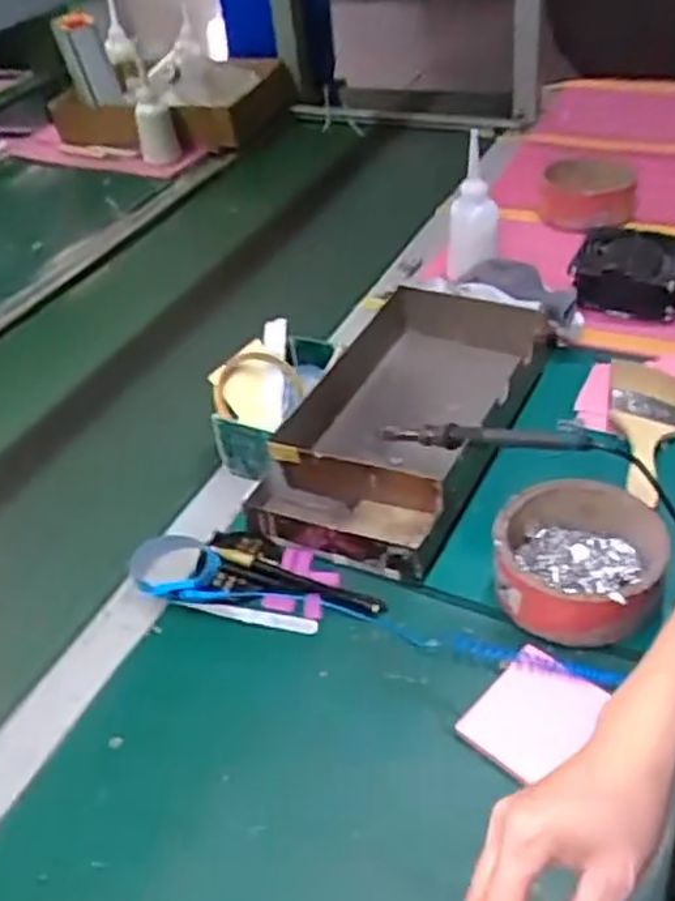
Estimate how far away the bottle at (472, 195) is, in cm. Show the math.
Edge pixels: (474, 128), (464, 275)
Actual size across the line of sight: about 16.9 cm
Apparent size = sqrt((474 - 464)^2 + (275 - 128)^2) = 147 px
Focal length: about 830 px
Distance from the camera = focal length * actual size / apparent size = 830 * 16.9 / 147 = 95.4 cm
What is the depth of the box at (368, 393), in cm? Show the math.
Edge pixels: (470, 297), (327, 558)
Actual size across the line of sight: about 27.8 cm
Apparent size = sqrt((470 - 327)^2 + (558 - 297)^2) = 298 px
Distance from the camera = focal length * actual size / apparent size = 830 * 27.8 / 298 = 77.4 cm
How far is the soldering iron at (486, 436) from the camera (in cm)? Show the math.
Edge pixels: (382, 436), (590, 437)
Actual size across the line of sight: about 17.2 cm
Apparent size = sqrt((590 - 382)^2 + (437 - 436)^2) = 208 px
Distance from the camera = focal length * actual size / apparent size = 830 * 17.2 / 208 = 68.6 cm
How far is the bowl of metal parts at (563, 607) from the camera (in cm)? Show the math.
Edge pixels: (493, 560), (670, 560)
Actual size across the line of sight: about 13.4 cm
Apparent size = 670 - 493 = 177 px
Distance from the camera = focal length * actual size / apparent size = 830 * 13.4 / 177 = 62.8 cm
